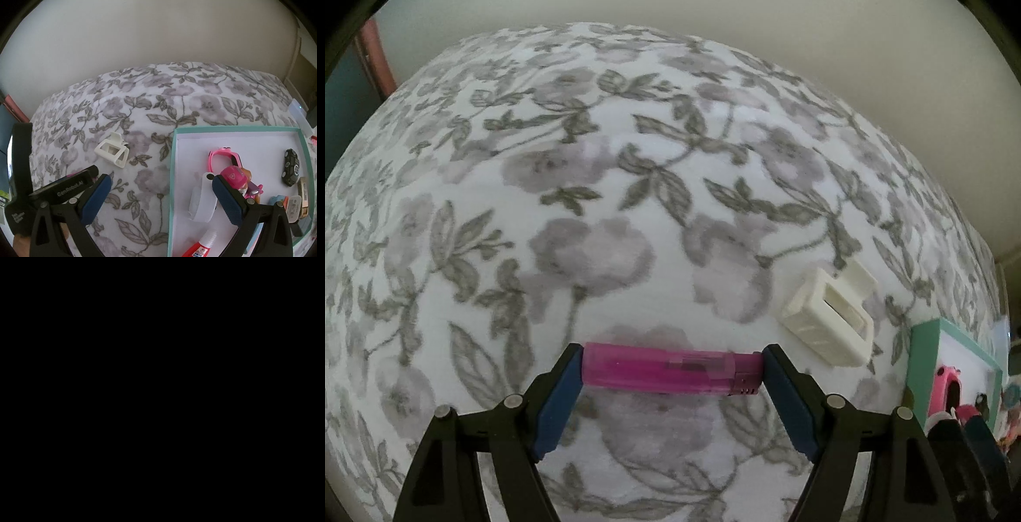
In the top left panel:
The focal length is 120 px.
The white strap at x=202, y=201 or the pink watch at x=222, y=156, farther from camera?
the pink watch
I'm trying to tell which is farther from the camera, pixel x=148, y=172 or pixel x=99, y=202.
pixel x=148, y=172
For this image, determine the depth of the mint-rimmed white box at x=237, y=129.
0.166 m
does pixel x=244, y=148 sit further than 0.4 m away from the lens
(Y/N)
N
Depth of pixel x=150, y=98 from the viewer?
0.255 m
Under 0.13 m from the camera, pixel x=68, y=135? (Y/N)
N
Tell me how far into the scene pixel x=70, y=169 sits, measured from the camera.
0.206 m
